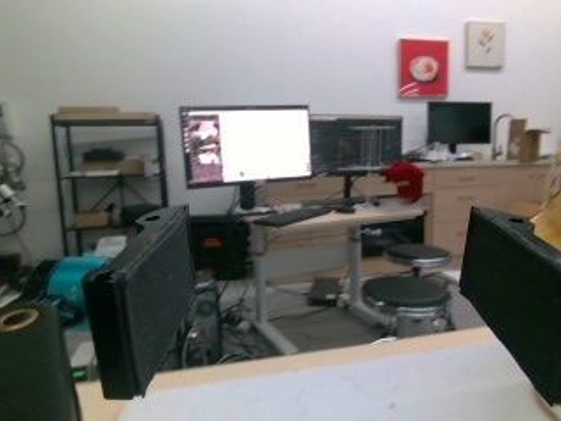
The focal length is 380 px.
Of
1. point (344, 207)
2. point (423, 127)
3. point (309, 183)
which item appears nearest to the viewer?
point (344, 207)

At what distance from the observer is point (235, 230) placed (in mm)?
2826

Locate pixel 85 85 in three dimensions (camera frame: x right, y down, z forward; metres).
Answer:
(-1.477, -0.949, 2.906)

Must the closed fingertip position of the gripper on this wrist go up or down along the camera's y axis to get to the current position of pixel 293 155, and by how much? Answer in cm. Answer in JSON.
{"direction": "up", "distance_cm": 27.8}

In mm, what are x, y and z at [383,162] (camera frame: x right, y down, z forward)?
(536, -251, 1970)

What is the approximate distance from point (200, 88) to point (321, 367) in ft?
9.60

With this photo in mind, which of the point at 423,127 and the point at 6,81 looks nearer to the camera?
the point at 6,81

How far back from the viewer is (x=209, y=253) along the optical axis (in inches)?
111.15

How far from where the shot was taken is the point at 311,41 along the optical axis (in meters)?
3.19

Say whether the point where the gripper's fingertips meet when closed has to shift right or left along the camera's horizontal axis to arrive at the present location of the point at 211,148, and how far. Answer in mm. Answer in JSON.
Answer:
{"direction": "left", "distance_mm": 325}

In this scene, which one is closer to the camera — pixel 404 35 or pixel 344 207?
pixel 344 207

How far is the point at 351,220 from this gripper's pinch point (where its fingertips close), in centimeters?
152.5

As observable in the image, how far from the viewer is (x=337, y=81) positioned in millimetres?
3278

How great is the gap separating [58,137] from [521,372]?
3.26m

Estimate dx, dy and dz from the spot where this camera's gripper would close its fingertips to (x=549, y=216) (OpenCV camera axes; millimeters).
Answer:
(241, -1, 236)

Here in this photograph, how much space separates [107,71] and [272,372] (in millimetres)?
3056

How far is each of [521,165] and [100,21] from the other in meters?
3.47

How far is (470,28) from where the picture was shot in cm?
345.0

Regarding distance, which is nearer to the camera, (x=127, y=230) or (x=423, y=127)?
(x=127, y=230)

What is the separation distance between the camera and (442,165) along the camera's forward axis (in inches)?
114.36

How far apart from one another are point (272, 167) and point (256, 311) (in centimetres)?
73.9

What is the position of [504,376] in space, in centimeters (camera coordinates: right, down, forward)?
(26.3, 19.5, 43.7)

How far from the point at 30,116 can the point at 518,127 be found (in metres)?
3.80

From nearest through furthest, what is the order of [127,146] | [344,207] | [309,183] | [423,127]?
1. [344,207]
2. [309,183]
3. [127,146]
4. [423,127]

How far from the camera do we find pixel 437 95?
3.47m

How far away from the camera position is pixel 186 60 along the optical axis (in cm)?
302.3

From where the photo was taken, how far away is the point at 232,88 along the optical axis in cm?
311.2
